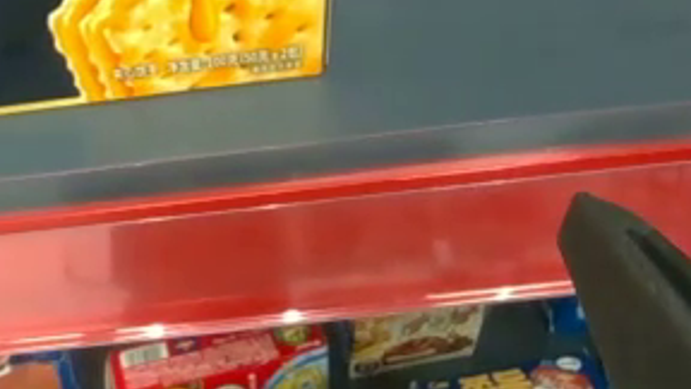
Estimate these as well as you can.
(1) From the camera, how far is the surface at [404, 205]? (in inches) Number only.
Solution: 8.3
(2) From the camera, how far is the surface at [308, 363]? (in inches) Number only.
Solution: 20.7
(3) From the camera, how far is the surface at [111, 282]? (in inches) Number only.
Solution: 8.0
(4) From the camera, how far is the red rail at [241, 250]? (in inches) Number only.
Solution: 8.2
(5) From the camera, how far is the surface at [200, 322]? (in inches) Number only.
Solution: 8.4
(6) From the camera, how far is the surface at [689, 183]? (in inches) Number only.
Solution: 9.0
